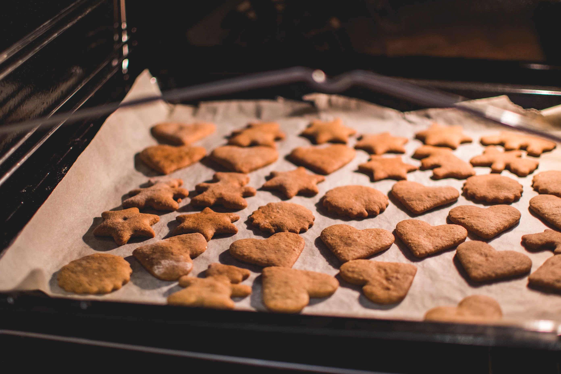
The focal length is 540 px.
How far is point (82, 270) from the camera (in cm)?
43.2
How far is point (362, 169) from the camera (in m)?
0.579
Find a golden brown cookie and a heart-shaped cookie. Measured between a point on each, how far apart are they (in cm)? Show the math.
Golden brown cookie: at (208, 292), depth ≈ 40.2 cm
Heart-shaped cookie: at (468, 311), depth ≈ 38.8 cm
Offset across the image ≈ 19.0 cm
Depth offset = 40.2 − 38.8 = 1.4 cm
Straight-line distance = √(offset across the image² + depth offset²) = √(19.0² + 1.4²) = 19.1 cm
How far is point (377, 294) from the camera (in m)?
0.408
